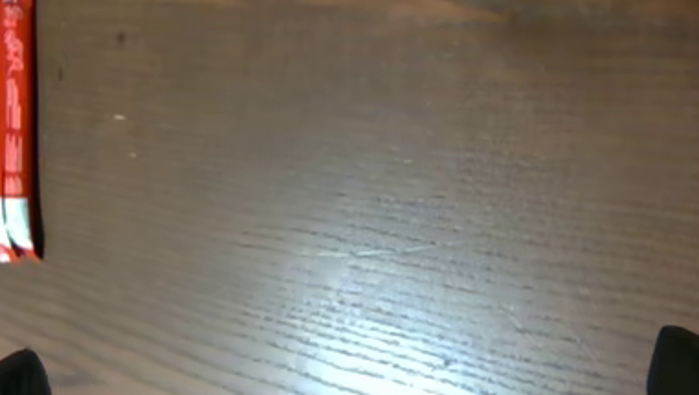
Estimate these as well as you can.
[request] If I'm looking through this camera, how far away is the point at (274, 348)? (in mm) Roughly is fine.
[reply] The depth is 255 millimeters.
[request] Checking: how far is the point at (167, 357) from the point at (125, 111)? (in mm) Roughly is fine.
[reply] ~113 millimeters
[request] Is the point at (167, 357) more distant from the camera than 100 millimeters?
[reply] yep
